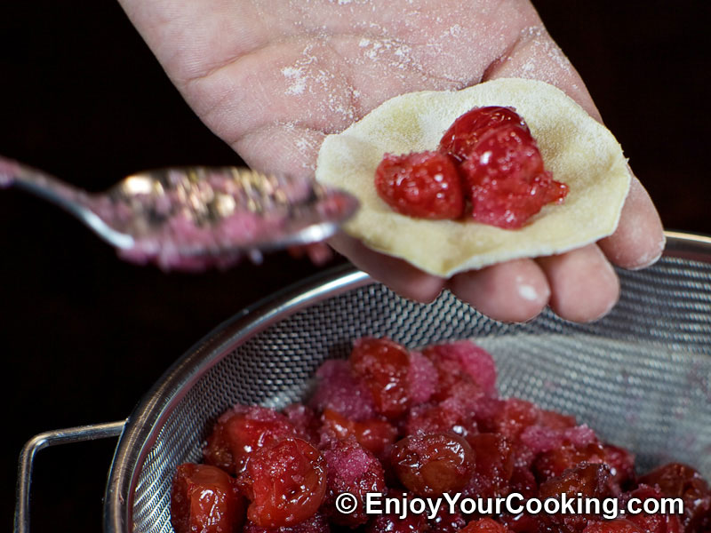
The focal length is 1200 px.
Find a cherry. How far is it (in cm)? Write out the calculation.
Location: (508, 178)
Opposite edges: (492, 131), (523, 224)
Size in pixels = √((523 − 492)² + (224 − 131)²) = 98 px
True size ≈ 2.1 cm
Depth = focal length × true size ÷ size in pixels = 1200 × 2.1 ÷ 98 = 25.7 cm
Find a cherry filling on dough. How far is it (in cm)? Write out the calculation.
Location: (473, 173)
Opposite edges: (375, 184), (567, 186)
Size in pixels = √((567 − 375)² + (186 − 184)²) = 192 px
True size ≈ 4.1 cm
Depth = focal length × true size ÷ size in pixels = 1200 × 4.1 ÷ 192 = 25.6 cm
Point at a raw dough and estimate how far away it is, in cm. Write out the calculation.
Location: (470, 238)
Opposite edges: (318, 177), (627, 177)
Size in pixels = 627 − 318 = 309 px
True size ≈ 7.0 cm
Depth = focal length × true size ÷ size in pixels = 1200 × 7.0 ÷ 309 = 27.2 cm
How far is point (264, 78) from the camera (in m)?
0.309
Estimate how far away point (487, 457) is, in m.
0.279
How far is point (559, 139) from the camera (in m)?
0.284
